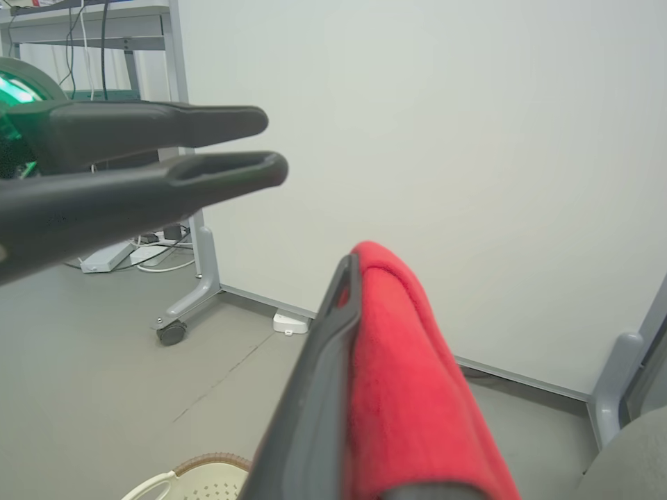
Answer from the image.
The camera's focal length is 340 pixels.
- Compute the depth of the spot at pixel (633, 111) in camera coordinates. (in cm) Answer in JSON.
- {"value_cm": 43.0}
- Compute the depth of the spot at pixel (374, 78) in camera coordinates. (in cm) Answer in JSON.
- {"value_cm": 58.4}
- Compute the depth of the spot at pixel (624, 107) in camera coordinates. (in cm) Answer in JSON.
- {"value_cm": 43.4}
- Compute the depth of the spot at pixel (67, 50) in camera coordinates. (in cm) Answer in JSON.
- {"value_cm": 116.1}
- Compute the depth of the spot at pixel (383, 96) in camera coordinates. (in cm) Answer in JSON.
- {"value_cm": 58.7}
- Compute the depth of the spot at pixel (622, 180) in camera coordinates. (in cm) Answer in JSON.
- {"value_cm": 46.7}
